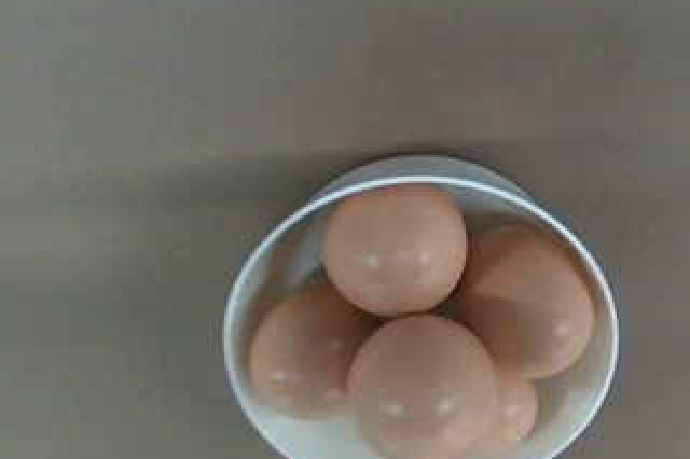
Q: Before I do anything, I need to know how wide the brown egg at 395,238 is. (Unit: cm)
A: I'd estimate 4.0cm.
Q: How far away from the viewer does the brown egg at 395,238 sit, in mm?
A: 227mm from the camera.
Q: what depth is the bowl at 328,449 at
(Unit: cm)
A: The depth is 27.5cm.
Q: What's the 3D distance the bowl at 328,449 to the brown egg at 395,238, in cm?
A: Roughly 8.8cm in a straight line.
